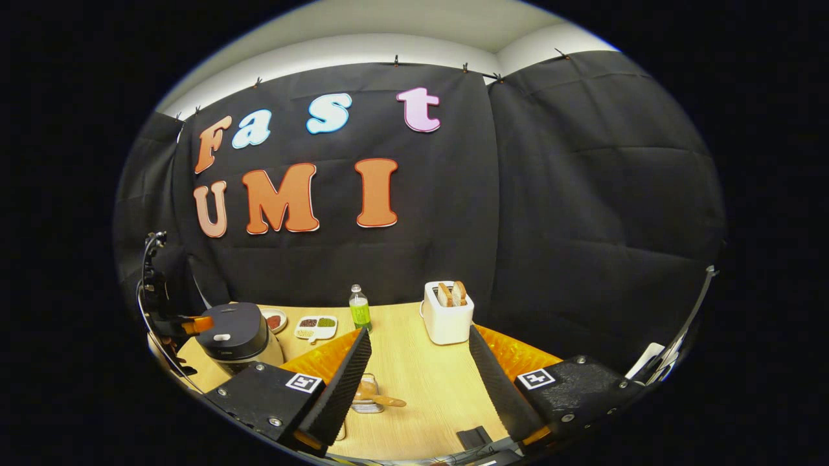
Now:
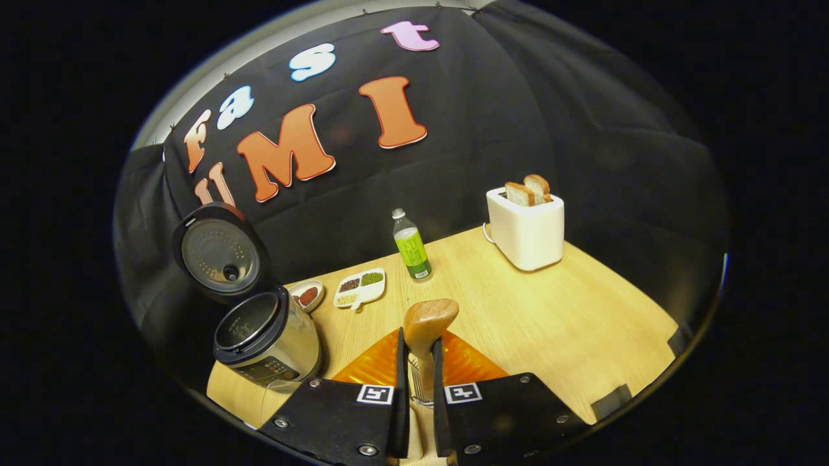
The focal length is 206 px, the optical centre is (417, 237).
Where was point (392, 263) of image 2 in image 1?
[344, 314]
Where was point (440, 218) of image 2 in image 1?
[390, 289]
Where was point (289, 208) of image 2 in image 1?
[272, 247]
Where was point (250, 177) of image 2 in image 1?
[246, 209]
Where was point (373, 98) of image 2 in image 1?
[363, 176]
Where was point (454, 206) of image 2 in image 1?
[403, 283]
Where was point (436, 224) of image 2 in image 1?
[386, 293]
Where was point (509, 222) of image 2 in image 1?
[431, 312]
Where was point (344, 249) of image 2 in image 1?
[308, 293]
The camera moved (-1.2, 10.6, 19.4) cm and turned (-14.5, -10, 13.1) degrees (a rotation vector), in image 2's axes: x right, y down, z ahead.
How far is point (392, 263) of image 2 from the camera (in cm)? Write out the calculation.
In image 1: (344, 314)
Lens distortion: too large to triangulate
Depth by eye ≈ 69.0 cm
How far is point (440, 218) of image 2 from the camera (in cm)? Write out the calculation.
In image 1: (390, 289)
Lens distortion: too large to triangulate
Depth by eye ≈ 74.0 cm
